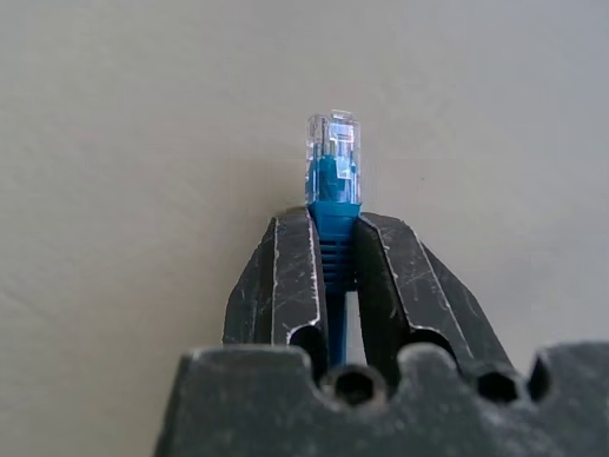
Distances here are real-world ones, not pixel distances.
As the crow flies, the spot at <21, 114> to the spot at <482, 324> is 11.0 cm.
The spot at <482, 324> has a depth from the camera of 6.3 cm.
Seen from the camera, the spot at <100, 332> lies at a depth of 9.7 cm.
